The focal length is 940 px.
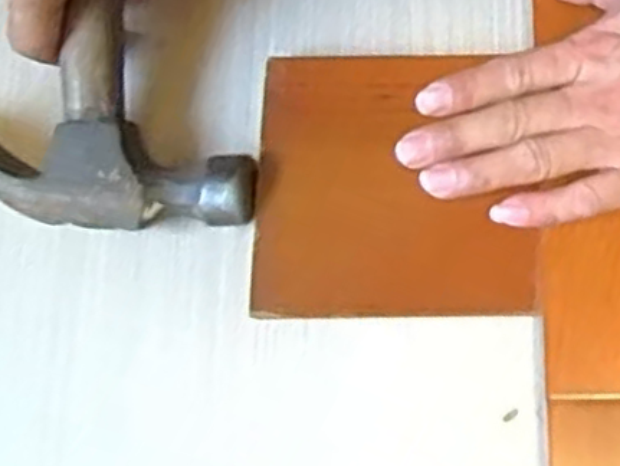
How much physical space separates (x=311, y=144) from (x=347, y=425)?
131 millimetres

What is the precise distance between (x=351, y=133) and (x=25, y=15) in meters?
0.153

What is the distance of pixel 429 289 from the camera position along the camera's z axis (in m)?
0.431

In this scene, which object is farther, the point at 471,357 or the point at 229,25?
the point at 229,25

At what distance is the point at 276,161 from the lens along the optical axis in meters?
0.448

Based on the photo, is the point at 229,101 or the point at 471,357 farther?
the point at 229,101

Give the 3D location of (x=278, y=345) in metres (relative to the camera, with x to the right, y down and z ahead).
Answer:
(-0.013, 0.051, 0.442)

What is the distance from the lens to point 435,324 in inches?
17.08

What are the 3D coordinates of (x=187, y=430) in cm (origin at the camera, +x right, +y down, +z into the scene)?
(-5.3, 8.9, 44.8)

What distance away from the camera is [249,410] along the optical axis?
1.447 ft

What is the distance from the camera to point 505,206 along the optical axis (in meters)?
0.417

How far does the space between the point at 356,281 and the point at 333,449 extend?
0.076 metres

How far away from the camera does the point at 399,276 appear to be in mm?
434

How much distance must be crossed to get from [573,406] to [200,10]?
267mm

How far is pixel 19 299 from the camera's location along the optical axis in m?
0.480

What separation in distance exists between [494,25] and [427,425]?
7.85 inches

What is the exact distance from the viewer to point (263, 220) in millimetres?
444

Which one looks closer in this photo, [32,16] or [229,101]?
[32,16]

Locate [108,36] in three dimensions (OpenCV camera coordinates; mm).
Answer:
(-91, -92, 450)

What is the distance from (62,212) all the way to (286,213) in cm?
10.3

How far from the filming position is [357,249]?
438 mm
